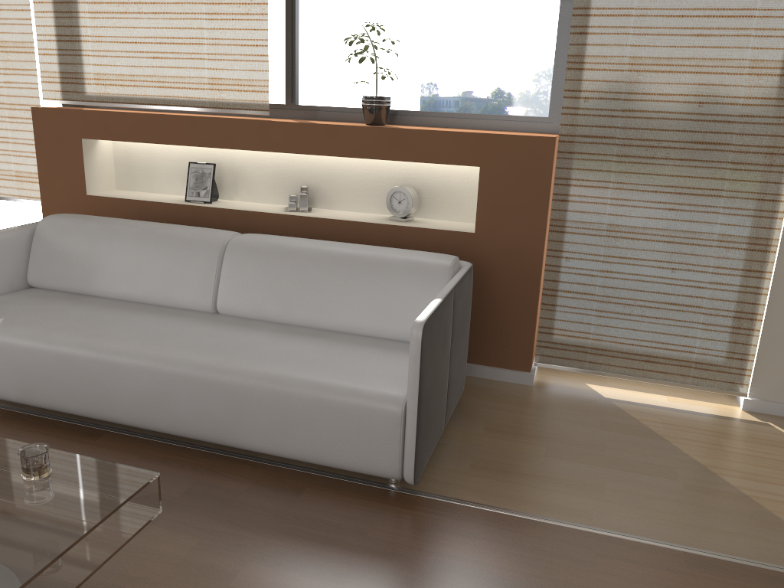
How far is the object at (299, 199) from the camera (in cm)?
365.9
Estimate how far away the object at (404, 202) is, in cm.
349.2
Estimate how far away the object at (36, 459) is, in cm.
188.8
